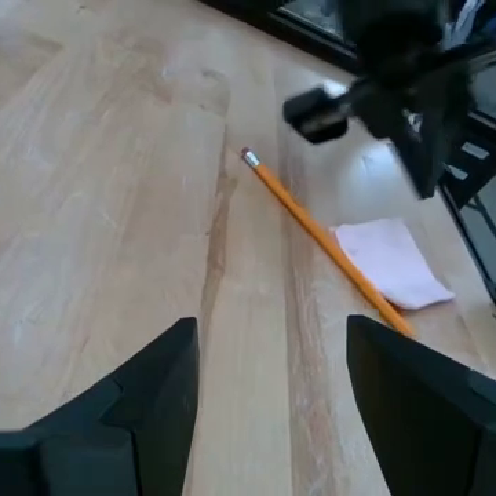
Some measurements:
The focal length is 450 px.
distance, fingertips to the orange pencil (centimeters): 19.8
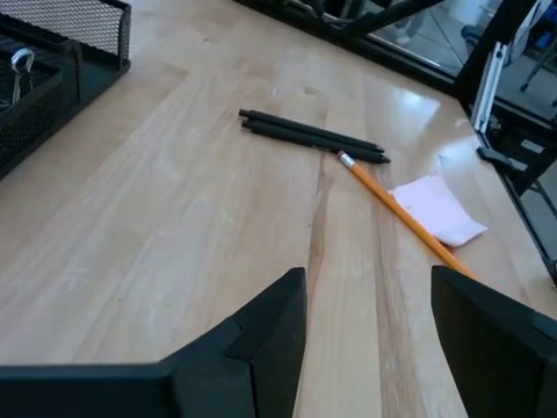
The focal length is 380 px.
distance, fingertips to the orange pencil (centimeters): 22.9
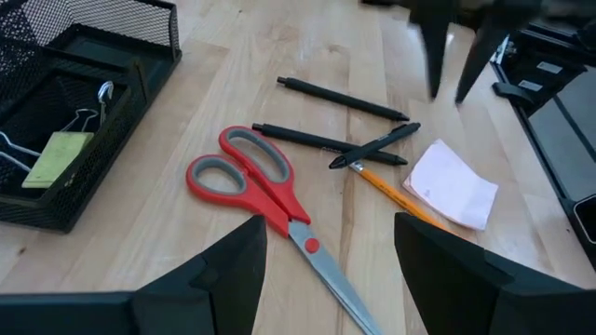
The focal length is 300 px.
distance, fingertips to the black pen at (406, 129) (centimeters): 22.1
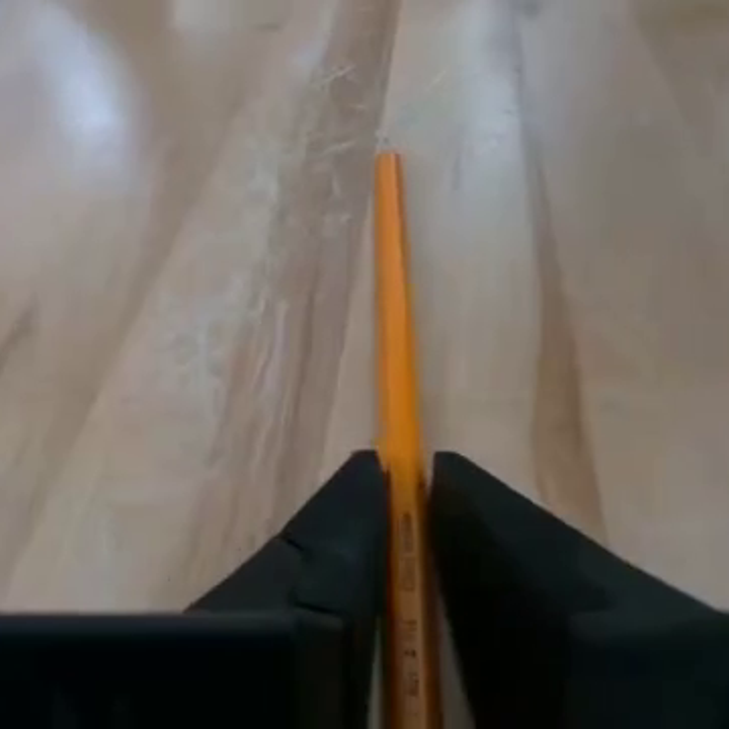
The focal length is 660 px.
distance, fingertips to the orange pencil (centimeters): 2.6
